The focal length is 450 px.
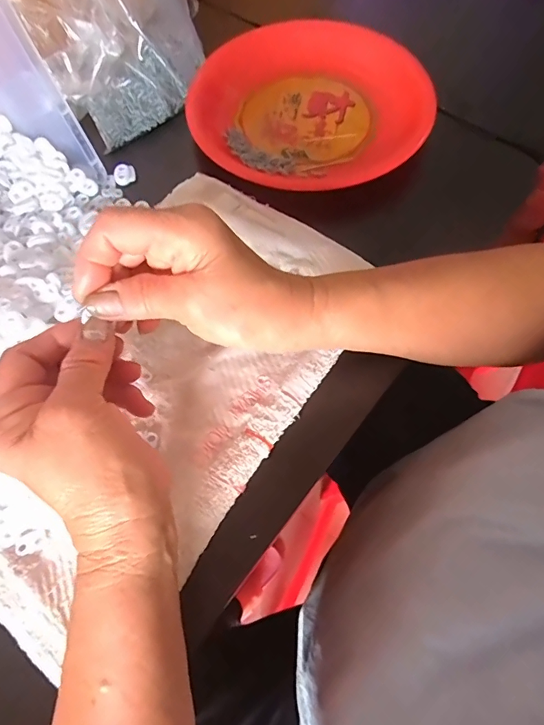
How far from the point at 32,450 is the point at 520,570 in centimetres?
23.2

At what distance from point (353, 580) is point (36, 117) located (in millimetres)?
459

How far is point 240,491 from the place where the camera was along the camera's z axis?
11.53 inches

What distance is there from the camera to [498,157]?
437 mm

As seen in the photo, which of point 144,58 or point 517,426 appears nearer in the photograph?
point 517,426

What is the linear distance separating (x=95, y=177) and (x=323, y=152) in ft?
0.70

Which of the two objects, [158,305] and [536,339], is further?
[536,339]

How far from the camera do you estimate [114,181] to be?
415 millimetres

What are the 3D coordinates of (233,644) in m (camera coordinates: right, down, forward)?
(-0.062, 0.461, 0.727)

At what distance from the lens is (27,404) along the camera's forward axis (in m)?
0.22

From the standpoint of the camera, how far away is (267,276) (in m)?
0.24

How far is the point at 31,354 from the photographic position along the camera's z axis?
0.782 ft

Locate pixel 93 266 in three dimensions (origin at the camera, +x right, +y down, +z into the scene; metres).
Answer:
(-0.093, -0.050, 0.233)

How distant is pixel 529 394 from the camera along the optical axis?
30.3 centimetres

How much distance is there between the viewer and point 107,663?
0.20m

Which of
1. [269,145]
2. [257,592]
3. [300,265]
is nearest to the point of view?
[300,265]

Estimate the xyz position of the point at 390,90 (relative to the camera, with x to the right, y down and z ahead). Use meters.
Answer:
(0.117, -0.268, 0.438)

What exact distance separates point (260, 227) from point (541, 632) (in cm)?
32.2

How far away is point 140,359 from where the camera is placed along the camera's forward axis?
1.106ft

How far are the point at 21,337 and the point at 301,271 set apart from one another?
0.21 meters

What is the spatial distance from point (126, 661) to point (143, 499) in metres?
0.07

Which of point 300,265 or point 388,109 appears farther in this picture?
point 388,109

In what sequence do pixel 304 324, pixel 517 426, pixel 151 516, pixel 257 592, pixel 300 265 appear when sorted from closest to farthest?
pixel 151 516 < pixel 304 324 < pixel 517 426 < pixel 300 265 < pixel 257 592
